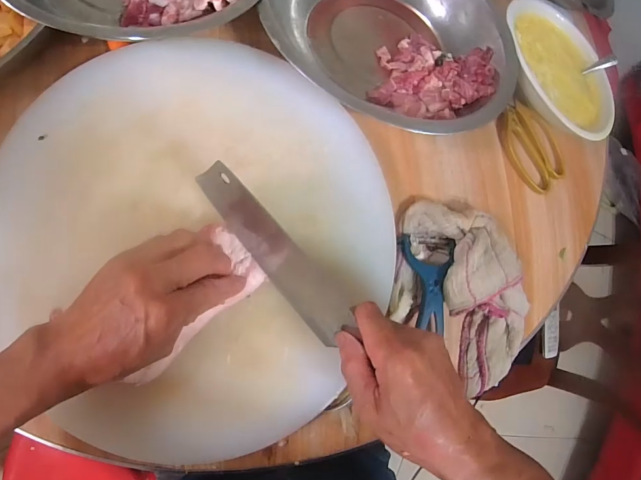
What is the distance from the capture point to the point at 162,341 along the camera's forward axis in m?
0.248

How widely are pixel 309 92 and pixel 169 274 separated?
0.232 m

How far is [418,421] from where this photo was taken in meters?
0.249

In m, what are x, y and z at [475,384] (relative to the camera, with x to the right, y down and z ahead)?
(0.183, 0.150, 0.409)

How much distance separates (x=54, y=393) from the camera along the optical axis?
21.7cm

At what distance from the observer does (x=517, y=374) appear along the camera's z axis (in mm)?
801

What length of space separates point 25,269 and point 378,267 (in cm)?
33.8

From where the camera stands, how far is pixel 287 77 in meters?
0.384

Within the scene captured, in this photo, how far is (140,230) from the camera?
0.339 m

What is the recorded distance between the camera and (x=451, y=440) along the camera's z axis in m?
0.252

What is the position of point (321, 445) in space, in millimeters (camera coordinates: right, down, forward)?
(12, 206, 377)

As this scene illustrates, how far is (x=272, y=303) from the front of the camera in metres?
0.348

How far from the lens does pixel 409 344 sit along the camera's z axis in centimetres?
25.9

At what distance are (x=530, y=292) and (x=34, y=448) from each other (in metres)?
0.840

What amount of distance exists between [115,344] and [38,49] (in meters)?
0.408

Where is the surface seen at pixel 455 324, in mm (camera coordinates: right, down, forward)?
(151, 85, 417)

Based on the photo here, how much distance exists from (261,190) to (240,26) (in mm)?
205
